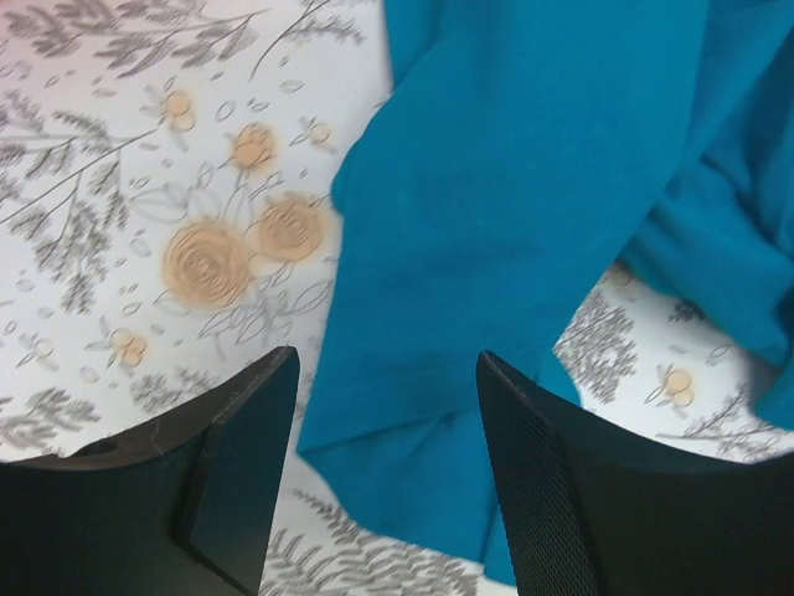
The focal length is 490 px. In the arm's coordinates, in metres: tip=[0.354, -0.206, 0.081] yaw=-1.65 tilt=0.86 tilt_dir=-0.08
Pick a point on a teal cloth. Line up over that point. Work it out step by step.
Teal cloth: at (552, 137)
Where the gripper would land: (384, 345)
Offset right in the image ≈ 0.055 m
Offset up in the image ≈ 0.071 m
Image right, in the arm's axes = (cos(yaw), sin(yaw)) = (cos(-1.65), sin(-1.65)) = (-0.079, -0.997)
Image up, in the arm's axes = (-sin(yaw), cos(yaw)) = (0.997, -0.079)
Move = offset right × image right + offset up × image up = 0.055 × (-0.079, -0.997) + 0.071 × (0.997, -0.079) = (0.066, -0.060) m
Target = tip + move = (0.354, -0.206) + (0.066, -0.060) = (0.420, -0.266) m
Length of the move = √(0.066² + (-0.060)²) = 0.089 m
Already lined up (within 0.02 m)? 0.089 ≥ 0.02, so no
